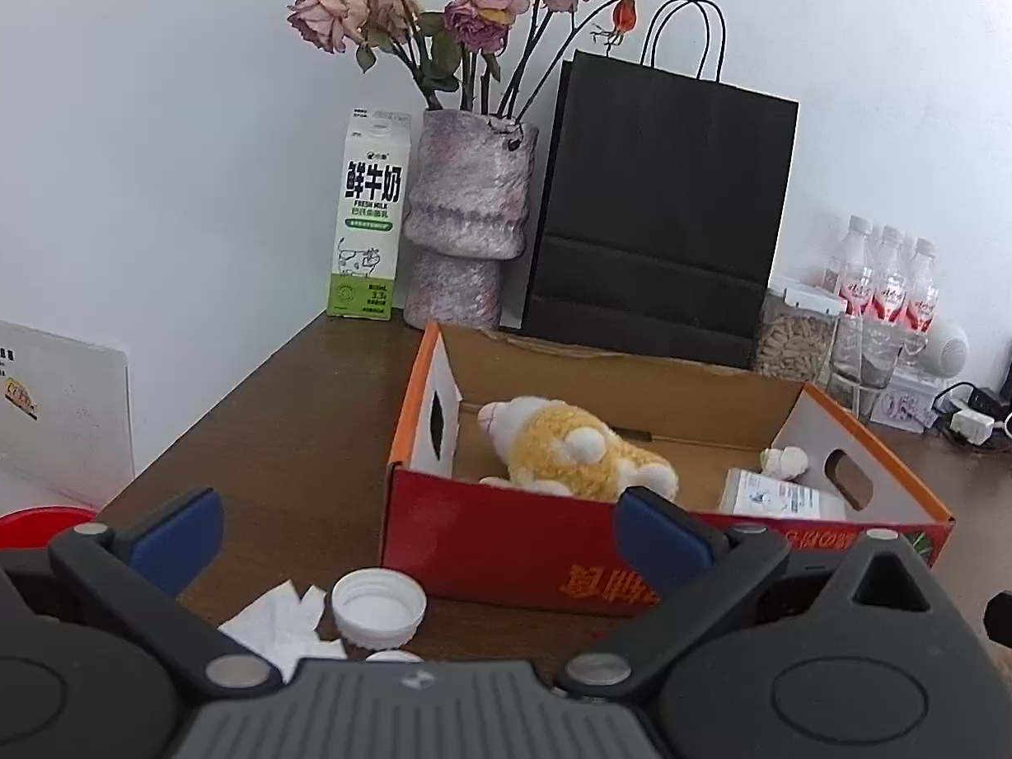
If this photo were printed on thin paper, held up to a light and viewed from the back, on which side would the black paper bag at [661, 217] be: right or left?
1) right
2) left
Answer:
2
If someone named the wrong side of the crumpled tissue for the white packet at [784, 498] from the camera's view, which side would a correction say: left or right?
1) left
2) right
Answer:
2
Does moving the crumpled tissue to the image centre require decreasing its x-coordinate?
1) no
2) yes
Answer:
1
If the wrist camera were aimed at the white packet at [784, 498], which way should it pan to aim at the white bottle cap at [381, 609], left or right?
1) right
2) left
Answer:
2
